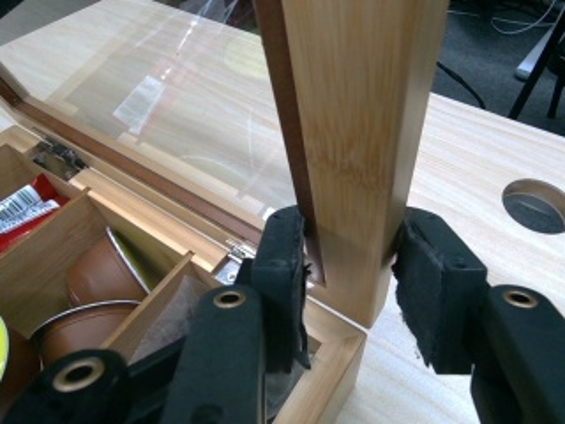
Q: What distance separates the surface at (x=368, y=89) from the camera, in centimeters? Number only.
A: 6
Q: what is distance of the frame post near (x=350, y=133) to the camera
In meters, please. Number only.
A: 0.07
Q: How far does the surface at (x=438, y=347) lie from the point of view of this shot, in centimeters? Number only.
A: 7
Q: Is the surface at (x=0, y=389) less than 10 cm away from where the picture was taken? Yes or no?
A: no
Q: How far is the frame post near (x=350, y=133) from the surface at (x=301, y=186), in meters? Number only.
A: 0.02
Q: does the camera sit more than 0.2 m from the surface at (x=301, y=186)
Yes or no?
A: no
